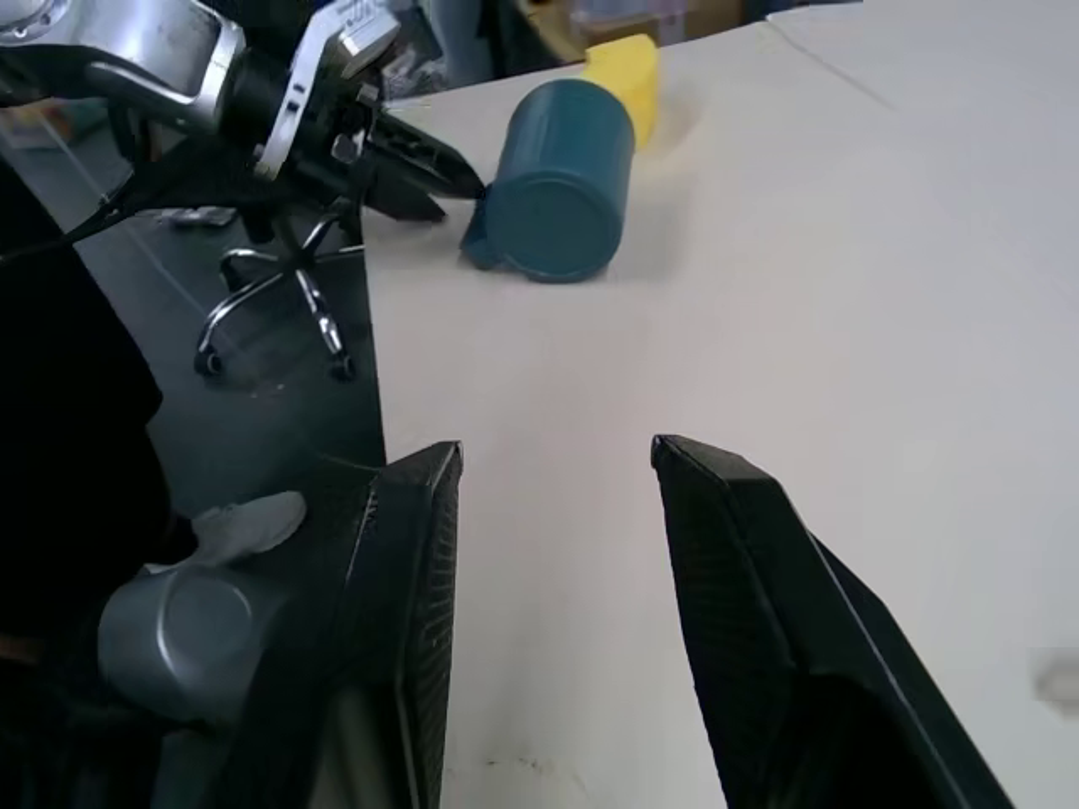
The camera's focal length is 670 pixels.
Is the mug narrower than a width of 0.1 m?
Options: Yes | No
Yes
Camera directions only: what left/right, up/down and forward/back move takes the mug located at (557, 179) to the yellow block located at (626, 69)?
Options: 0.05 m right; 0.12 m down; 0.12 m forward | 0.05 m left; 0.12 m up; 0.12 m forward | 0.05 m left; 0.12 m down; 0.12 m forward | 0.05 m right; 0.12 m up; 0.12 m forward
0.05 m right; 0.12 m up; 0.12 m forward
